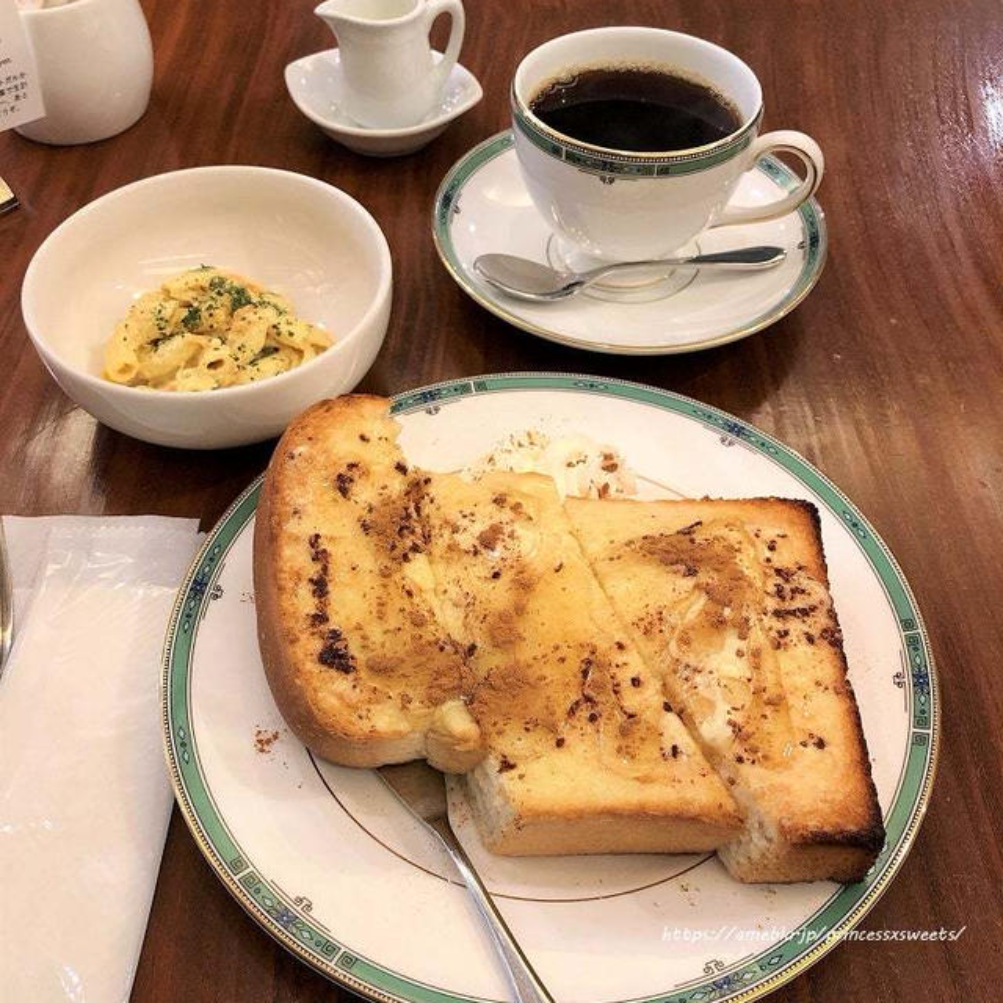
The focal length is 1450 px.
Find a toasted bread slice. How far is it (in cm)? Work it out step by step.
Location: (748, 668)
Endpoints: (666, 502), (851, 878)
Span in pixels = sqrt((851 - 666)^2 + (878 - 502)^2) = 419 px
Physical span: about 11.2 cm
Depth = focal length * physical span / span in pixels = 1450 * 11.2 / 419 = 38.8 cm
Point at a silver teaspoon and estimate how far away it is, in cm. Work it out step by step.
Location: (574, 281)
Endpoints: (483, 278), (784, 256)
Span in pixels = sqrt((784 - 483)^2 + (278 - 256)^2) = 302 px
Physical span: about 10.2 cm
Depth = focal length * physical span / span in pixels = 1450 * 10.2 / 302 = 49.0 cm
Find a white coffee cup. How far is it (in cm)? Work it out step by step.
Location: (646, 181)
Endpoints: (514, 137), (821, 171)
Span in pixels = sqrt((821 - 514)^2 + (171 - 137)^2) = 309 px
Physical span: about 10.1 cm
Depth = focal length * physical span / span in pixels = 1450 * 10.1 / 309 = 47.4 cm
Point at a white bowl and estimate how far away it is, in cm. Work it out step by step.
Location: (221, 235)
Endpoints: (24, 317), (391, 270)
Span in pixels = sqrt((391 - 24)^2 + (317 - 270)^2) = 370 px
Physical span: about 12.5 cm
Depth = focal length * physical span / span in pixels = 1450 * 12.5 / 370 = 49.0 cm
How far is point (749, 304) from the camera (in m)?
0.488
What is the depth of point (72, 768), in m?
0.391
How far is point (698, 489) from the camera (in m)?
0.442
